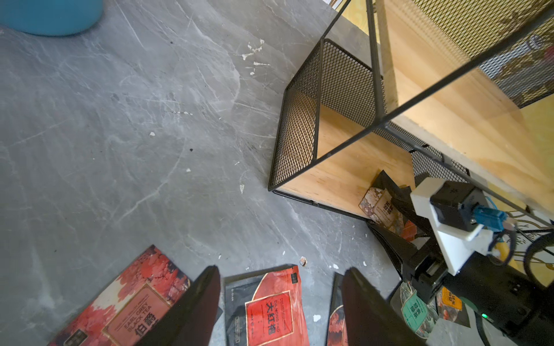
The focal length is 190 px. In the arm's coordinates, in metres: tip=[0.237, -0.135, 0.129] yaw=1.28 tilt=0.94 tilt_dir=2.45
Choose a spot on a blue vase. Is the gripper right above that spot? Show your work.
Blue vase: pixel (70, 15)
Going straight down, the gripper lands at: (222, 262)
Offset right in the picture ~ -0.162 m
Offset up in the picture ~ 0.197 m
Picture right, in the arm's axes = (cos(yaw), sin(yaw)) = (cos(1.28), sin(1.28)) = (0.287, 0.958)
Picture up, in the arm's axes = (-sin(yaw), cos(yaw)) = (-0.958, 0.287)
Move = offset right * picture right + offset up * picture up = -0.162 * (0.287, 0.958) + 0.197 * (-0.958, 0.287) = (-0.235, -0.099) m
Target = tip + move = (0.237, -0.135) + (-0.235, -0.099) = (0.002, -0.234) m
Length of the move = sqrt((-0.235)**2 + (-0.099)**2) = 0.255 m
Lined up (within 0.02 m)? 0.255 >= 0.02, so no
